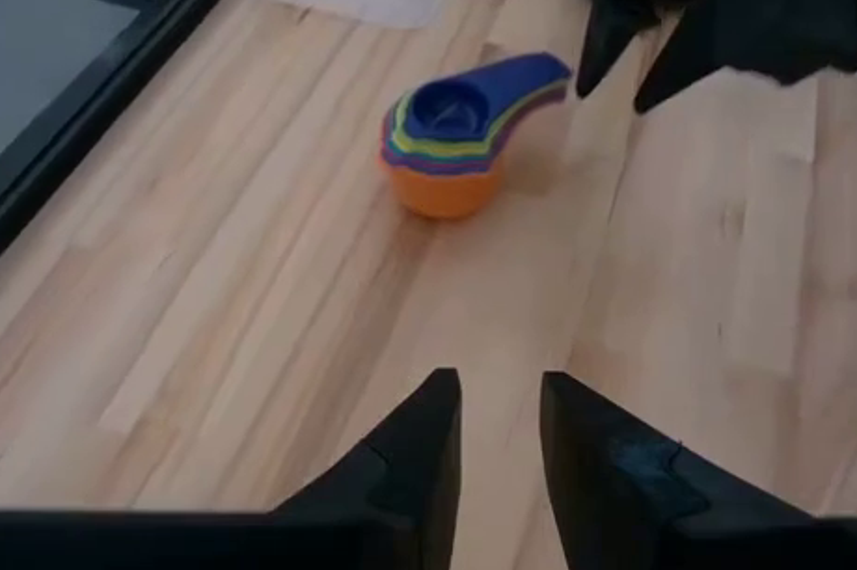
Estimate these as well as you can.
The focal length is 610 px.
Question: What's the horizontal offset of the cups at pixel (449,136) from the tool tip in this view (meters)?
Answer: It comes to 0.016m to the left.

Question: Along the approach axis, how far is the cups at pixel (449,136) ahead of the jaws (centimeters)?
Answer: Roughly 28.8cm ahead of the tips.

